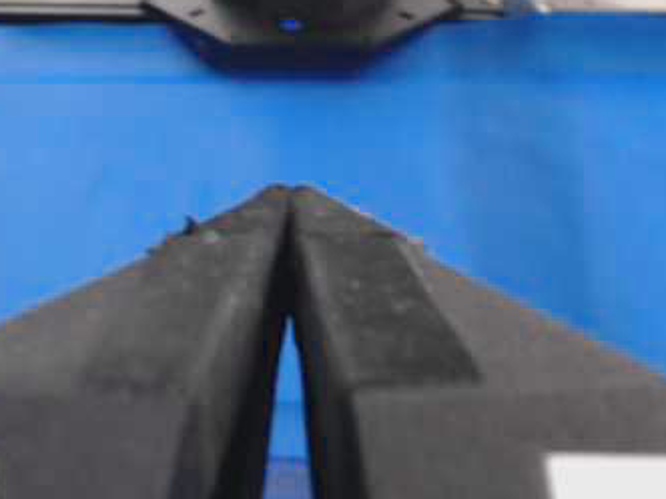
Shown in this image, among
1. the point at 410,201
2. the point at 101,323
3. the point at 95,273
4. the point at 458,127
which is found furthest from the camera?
the point at 458,127

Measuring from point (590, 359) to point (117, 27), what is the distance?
711 mm

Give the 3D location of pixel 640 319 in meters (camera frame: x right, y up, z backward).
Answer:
(0.139, -0.032, -0.589)

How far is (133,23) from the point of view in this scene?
781 millimetres

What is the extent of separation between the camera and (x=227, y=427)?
11.5 cm

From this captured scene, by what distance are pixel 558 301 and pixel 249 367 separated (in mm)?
481

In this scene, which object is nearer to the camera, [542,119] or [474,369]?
[474,369]

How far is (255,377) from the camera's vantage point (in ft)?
0.45

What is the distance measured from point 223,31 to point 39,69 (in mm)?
113

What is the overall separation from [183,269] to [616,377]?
0.154 ft

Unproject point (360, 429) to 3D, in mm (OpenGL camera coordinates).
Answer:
(2, -13, -94)

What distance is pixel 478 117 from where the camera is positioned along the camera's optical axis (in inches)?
28.54

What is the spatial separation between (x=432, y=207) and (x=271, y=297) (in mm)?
517

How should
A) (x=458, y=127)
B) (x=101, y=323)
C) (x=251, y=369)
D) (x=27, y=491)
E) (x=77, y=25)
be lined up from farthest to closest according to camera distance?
(x=77, y=25) > (x=458, y=127) > (x=251, y=369) > (x=101, y=323) > (x=27, y=491)

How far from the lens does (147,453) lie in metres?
0.09

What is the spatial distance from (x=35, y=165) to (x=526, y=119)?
0.903 ft

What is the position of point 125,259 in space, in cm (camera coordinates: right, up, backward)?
(-10.0, -0.5, -61.1)

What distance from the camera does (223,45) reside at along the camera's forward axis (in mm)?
742

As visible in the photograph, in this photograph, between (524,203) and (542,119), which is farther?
(542,119)

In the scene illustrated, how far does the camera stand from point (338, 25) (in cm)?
75.9

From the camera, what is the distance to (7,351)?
10.0 cm

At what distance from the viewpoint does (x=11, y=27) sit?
30.57 inches

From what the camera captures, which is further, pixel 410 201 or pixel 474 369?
pixel 410 201
